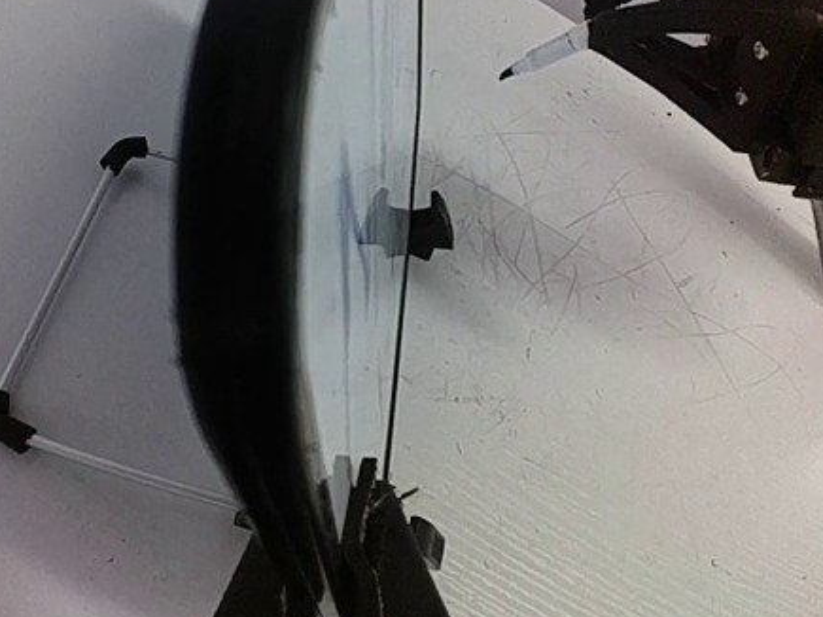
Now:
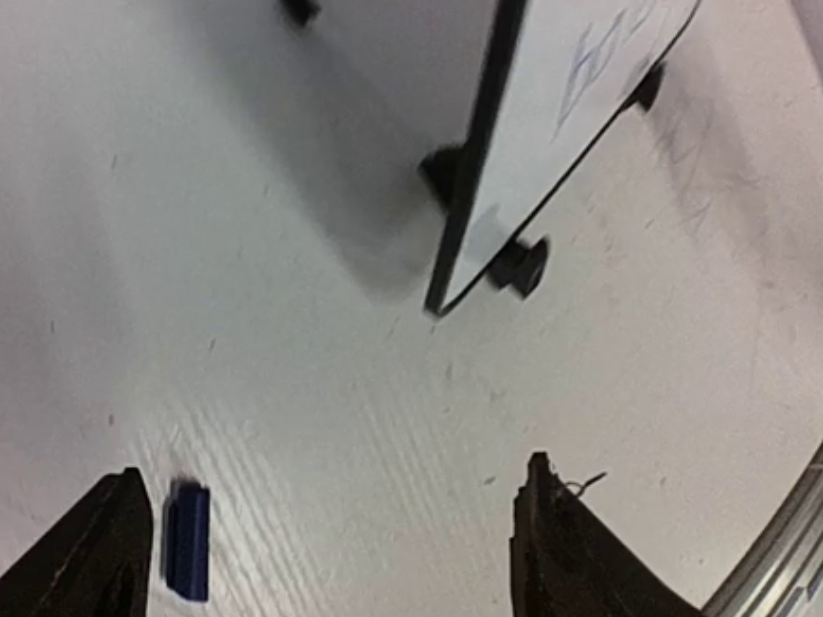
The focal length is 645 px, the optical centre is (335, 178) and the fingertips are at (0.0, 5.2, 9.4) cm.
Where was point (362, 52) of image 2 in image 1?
[105, 434]
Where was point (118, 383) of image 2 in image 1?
out of view
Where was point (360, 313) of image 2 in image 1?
out of view
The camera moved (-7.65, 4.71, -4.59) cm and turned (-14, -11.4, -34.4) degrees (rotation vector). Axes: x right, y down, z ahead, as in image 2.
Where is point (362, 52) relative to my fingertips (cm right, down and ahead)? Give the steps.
Match in image 1: (105, 434)
Lens distortion: too large to triangulate
Estimated depth ≈ 28.6 cm
Right of the camera = (x − centre x) × depth ÷ focal length = (362 − 335) × 28.6 ÷ 645 = 1.2 cm
Down from the camera = (y − centre y) × depth ÷ focal length = (52 − 178) × 28.6 ÷ 645 = -5.6 cm
From the fingertips = (right, down, depth) − fingertips = (1.2, -5.6, 28.6) − (0.0, 5.2, 9.4) = (1.2, -10.8, 19.2) cm
Between the fingers? no
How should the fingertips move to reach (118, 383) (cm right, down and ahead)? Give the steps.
Match in image 1: out of view, so can't triangulate
Estimated depth ≈ 20.5 cm
Right of the camera ≈ -7.5 cm
Down from the camera ≈ 7.0 cm
From the fingertips = (right, down, depth) − fingertips = (-7.5, 7.0, 20.5) − (0.0, 5.2, 9.4) = (-7.5, 1.8, 11.1) cm
Between the fingers? no
